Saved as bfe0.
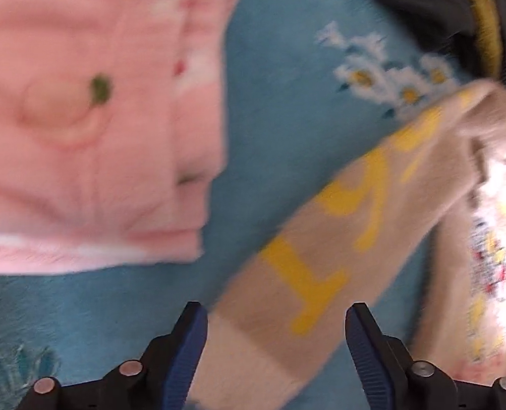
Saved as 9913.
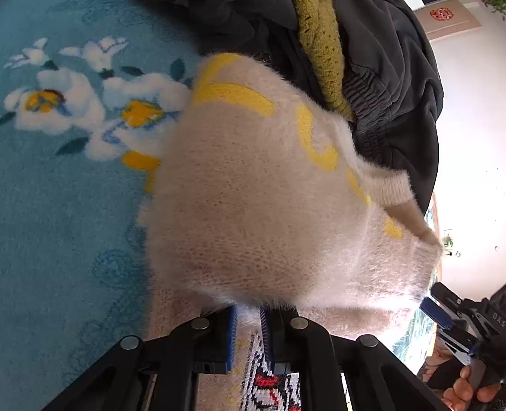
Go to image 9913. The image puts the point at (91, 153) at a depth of 5 inches.
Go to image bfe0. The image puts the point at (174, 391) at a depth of 3 inches.
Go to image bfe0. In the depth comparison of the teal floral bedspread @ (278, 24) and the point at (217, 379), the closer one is the point at (217, 379).
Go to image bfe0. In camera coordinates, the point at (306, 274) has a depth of 7 inches.
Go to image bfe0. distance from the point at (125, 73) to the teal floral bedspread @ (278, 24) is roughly 7 inches
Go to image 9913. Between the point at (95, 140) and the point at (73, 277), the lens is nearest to the point at (73, 277).
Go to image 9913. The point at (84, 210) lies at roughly 5 inches from the camera.
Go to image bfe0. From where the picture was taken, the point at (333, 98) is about 9 inches away.
